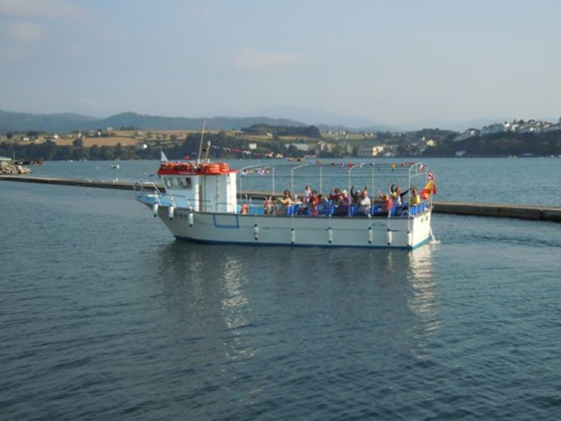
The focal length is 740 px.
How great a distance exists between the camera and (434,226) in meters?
43.1

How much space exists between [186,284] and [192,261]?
5138 mm

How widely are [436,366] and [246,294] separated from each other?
9.05 m

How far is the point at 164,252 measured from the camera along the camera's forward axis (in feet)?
113

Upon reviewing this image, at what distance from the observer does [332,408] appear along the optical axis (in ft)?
47.4

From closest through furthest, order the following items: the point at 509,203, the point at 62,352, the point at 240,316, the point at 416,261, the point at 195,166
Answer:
the point at 62,352, the point at 240,316, the point at 416,261, the point at 195,166, the point at 509,203

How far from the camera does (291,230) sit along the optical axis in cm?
3425

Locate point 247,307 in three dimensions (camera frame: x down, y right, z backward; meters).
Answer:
(2.92, -0.99, -22.55)

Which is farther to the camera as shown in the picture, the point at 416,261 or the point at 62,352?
the point at 416,261

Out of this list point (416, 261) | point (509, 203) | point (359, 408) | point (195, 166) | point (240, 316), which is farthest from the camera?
point (509, 203)

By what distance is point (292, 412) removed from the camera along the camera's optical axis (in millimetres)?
14303

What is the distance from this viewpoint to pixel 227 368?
16848mm

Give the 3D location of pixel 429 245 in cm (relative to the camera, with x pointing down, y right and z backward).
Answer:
(166, 706, -3524)

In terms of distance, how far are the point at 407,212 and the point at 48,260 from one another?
1571 centimetres

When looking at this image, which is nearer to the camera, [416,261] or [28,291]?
[28,291]

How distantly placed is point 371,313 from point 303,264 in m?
8.48

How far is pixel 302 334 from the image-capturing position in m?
19.4

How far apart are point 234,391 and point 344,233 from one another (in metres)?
18.6

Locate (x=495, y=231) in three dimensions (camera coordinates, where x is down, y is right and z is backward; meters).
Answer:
(1.11, 11.55, -39.89)

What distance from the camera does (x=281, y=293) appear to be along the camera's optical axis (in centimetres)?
2444

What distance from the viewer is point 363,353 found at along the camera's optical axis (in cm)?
1780

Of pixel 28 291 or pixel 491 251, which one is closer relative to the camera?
pixel 28 291

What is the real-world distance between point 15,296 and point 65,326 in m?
4.60
